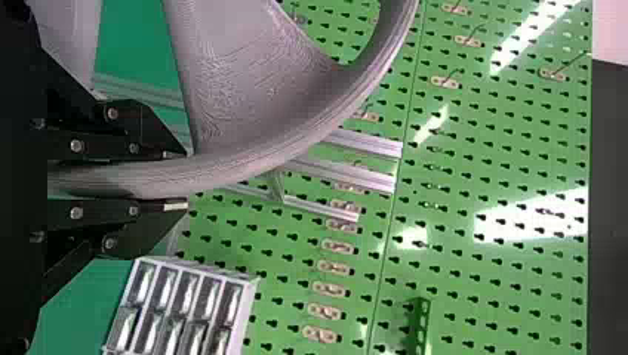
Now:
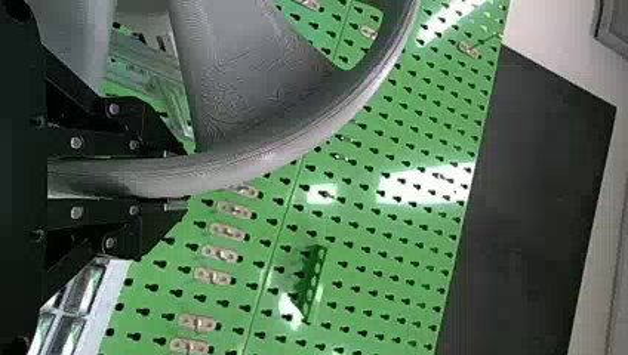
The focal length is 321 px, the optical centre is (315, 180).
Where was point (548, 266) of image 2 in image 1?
out of view
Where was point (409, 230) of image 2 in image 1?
[520, 274]
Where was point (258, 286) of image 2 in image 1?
[364, 343]
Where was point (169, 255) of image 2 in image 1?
[279, 315]
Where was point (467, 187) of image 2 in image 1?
[583, 220]
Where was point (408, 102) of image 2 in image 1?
[493, 140]
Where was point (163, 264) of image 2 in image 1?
[274, 323]
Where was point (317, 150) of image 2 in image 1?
[404, 200]
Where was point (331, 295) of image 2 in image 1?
[441, 351]
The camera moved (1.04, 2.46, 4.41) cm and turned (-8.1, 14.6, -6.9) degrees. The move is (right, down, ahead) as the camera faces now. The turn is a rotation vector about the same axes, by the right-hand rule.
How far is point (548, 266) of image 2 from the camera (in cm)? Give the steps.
Same point in image 1: out of view, so can't triangulate
Depth ≈ 111.9 cm
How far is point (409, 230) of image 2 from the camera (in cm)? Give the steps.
Same point in image 1: (520, 274)
Lens distortion: small
With the camera's turn undone = (520, 274) rotated by (8.1, -14.6, 6.9) degrees = (407, 235)
Disparity in y = 235 - 230 = 5 px, too small to triangulate
Depth ≈ 85.8 cm
